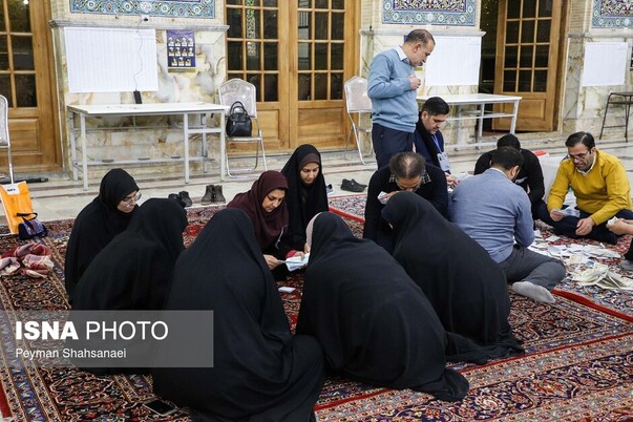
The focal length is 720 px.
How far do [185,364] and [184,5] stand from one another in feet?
16.0

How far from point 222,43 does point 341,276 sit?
473cm

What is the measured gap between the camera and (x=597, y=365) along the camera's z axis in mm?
2659

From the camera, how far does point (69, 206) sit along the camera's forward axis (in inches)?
208

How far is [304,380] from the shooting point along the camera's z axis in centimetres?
232

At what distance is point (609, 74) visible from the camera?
9.12 meters

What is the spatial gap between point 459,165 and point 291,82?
74.3 inches

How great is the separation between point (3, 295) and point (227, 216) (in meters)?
1.66

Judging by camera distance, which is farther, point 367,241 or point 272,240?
point 272,240

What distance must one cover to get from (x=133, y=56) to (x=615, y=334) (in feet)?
15.5

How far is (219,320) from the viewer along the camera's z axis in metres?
2.11

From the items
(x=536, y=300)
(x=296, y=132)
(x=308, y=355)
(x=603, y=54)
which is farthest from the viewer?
(x=603, y=54)

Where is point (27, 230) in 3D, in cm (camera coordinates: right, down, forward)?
(-175, 12, 435)

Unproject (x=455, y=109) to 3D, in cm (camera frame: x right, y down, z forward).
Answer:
(154, -113, 801)

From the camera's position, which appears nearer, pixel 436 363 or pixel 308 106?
pixel 436 363

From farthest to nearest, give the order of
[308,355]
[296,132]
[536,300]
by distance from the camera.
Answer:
[296,132], [536,300], [308,355]

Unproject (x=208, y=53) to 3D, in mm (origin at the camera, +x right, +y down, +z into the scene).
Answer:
(-989, -1445, 6587)

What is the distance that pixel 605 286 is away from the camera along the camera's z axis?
357 centimetres

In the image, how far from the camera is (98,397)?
7.84 ft

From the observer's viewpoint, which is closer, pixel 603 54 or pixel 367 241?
pixel 367 241

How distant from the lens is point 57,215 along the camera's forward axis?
16.3 ft

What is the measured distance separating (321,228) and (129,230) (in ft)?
2.38

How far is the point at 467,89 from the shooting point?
8143mm
